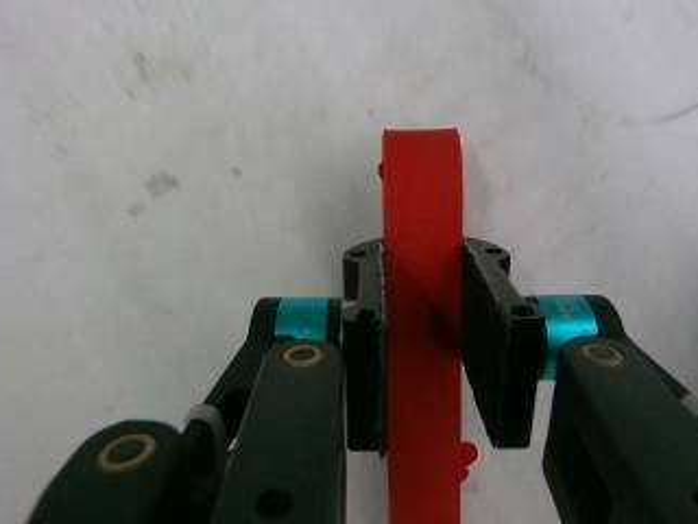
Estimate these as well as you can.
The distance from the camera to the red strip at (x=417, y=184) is 9.2 cm.
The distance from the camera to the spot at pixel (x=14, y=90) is 13.7 cm.
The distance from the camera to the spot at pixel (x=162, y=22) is 13.2 cm.
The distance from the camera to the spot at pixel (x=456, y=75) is 12.0 cm.
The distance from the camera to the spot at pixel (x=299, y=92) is 12.5 cm.
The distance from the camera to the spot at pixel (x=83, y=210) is 13.2 cm.
